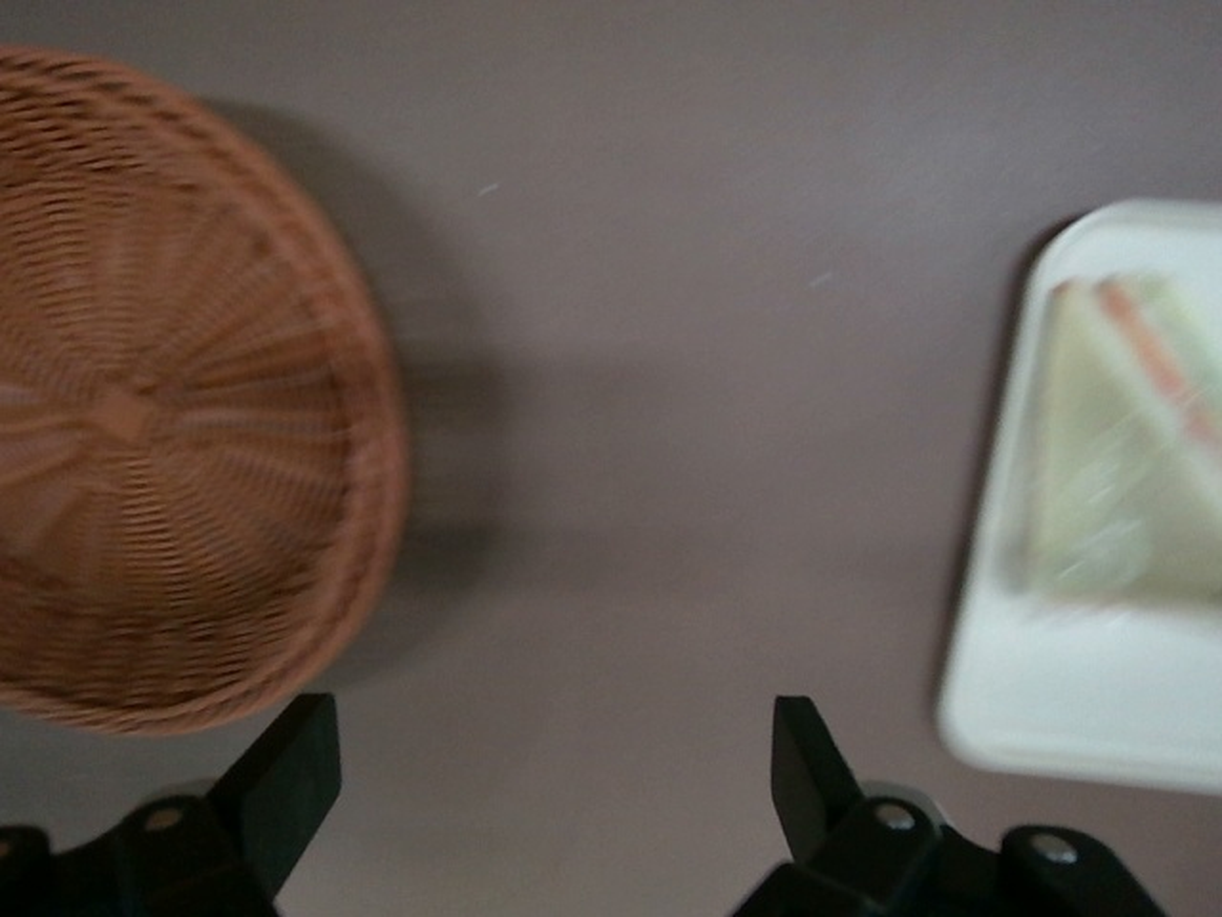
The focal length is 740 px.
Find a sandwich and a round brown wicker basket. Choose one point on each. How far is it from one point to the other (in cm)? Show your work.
Sandwich: at (1127, 507), depth ≈ 33.3 cm
Round brown wicker basket: at (205, 440), depth ≈ 34.7 cm
Offset in the image plane ≈ 42.6 cm
Depth offset = 34.7 − 33.3 = 1.4 cm
Distance = √(offset in the image plane² + depth offset²) = √(42.6² + 1.4²) = 42.6 cm
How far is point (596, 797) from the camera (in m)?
0.404
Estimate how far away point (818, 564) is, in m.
0.360
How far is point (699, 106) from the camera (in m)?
0.311
